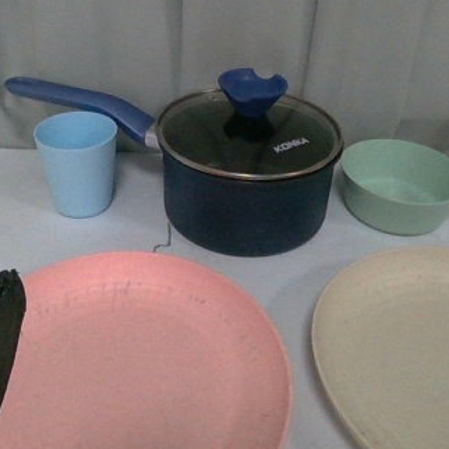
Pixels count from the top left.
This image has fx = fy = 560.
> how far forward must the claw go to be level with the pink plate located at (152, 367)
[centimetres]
I'd say 19.0 cm.
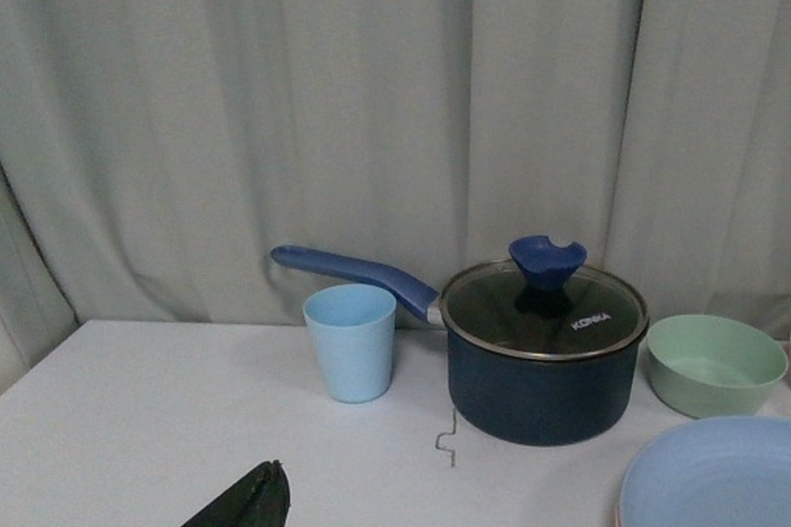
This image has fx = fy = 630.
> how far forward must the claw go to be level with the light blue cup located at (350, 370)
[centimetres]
I'd say 36.0 cm.
